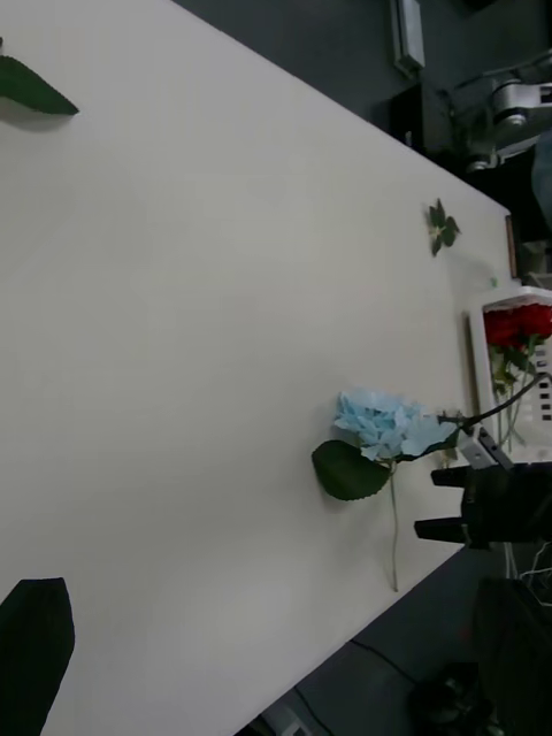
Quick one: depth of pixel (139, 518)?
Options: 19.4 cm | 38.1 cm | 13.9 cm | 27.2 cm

38.1 cm

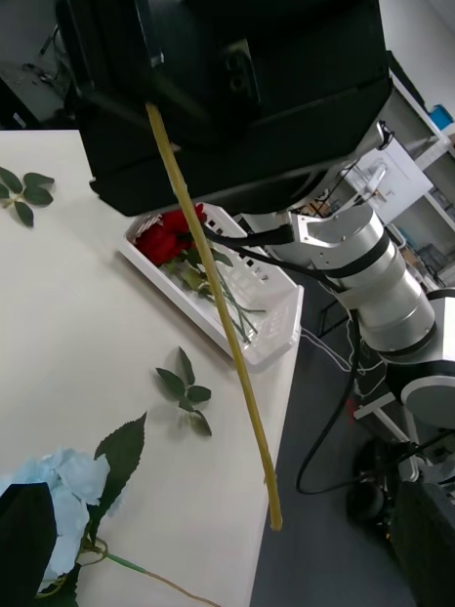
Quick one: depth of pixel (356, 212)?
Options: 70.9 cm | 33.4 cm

33.4 cm

